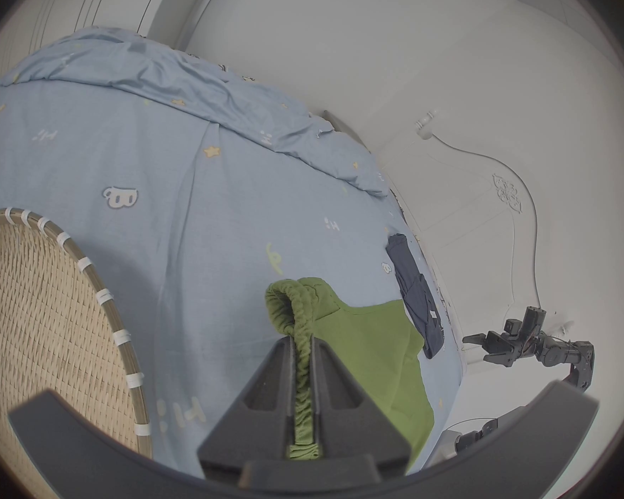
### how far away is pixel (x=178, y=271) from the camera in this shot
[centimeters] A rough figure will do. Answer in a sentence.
The estimated depth of pixel (x=178, y=271) from the camera is 18 centimeters.

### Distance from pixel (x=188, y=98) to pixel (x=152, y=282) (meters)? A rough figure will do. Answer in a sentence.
The estimated distance from pixel (x=188, y=98) to pixel (x=152, y=282) is 0.42 meters.

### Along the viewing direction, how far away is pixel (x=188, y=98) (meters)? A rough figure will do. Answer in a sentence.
From where the picture was taken, pixel (x=188, y=98) is about 0.29 meters away.

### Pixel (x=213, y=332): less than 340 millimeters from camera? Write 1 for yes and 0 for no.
1

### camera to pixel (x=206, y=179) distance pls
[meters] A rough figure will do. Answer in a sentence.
In camera coordinates, pixel (x=206, y=179) has a depth of 0.26 meters.

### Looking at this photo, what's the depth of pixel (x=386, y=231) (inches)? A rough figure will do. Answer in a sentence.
Along the camera's viewing axis, pixel (x=386, y=231) is 27 inches out.

